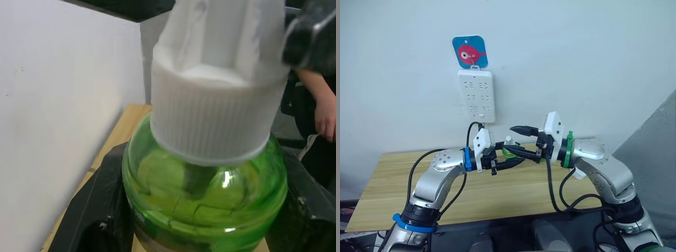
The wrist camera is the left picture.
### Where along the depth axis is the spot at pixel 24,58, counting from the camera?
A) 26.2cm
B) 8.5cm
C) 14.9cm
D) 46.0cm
A

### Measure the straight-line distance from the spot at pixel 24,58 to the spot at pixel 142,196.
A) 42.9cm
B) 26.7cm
B

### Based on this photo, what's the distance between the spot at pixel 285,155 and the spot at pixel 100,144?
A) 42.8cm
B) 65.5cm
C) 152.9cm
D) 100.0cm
A

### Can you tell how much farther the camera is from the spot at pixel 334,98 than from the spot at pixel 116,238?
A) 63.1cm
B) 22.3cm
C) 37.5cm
A

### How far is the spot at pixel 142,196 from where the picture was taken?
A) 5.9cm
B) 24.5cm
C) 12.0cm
A

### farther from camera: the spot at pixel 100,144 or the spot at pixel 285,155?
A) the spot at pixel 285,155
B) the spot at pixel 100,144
B

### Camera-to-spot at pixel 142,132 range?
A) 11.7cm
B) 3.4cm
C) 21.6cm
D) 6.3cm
D

